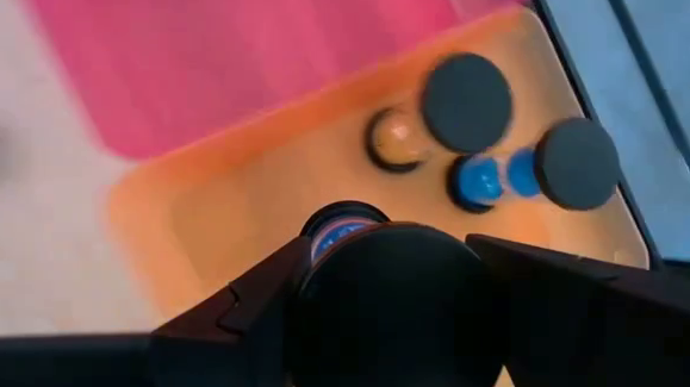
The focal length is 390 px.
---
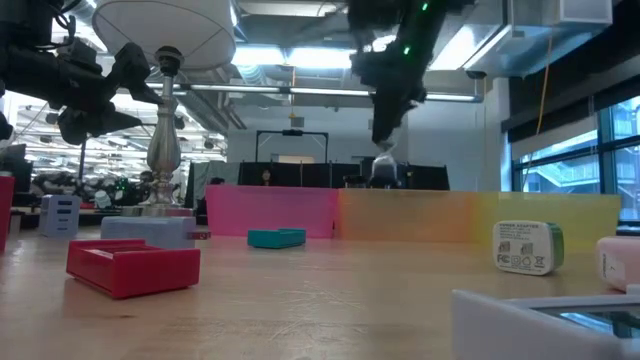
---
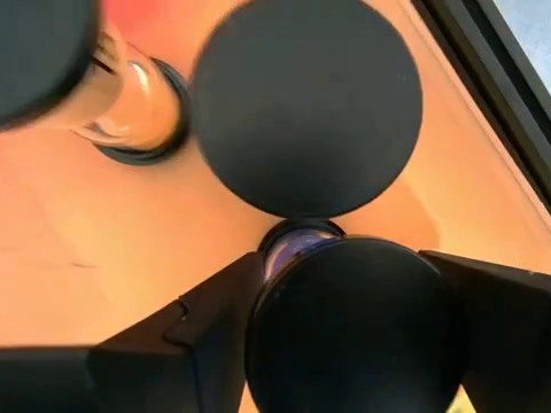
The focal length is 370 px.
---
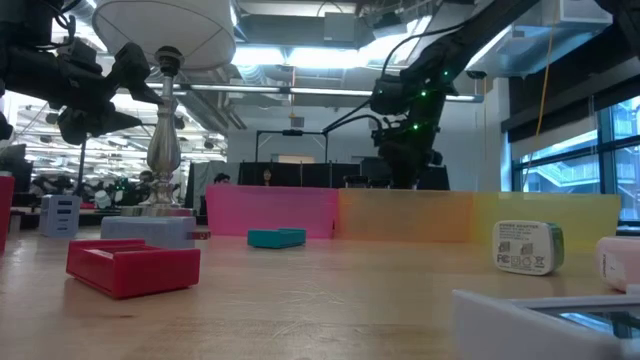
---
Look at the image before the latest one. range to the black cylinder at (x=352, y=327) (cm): 7.7
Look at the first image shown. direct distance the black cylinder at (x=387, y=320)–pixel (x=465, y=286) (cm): 1.8
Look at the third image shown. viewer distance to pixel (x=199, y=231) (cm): 17.3
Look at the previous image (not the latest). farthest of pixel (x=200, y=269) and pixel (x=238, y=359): pixel (x=200, y=269)
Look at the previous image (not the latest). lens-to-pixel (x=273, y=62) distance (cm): 7.4
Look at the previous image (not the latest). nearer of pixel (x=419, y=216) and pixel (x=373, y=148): pixel (x=373, y=148)
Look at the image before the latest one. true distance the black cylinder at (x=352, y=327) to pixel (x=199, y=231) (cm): 11.0
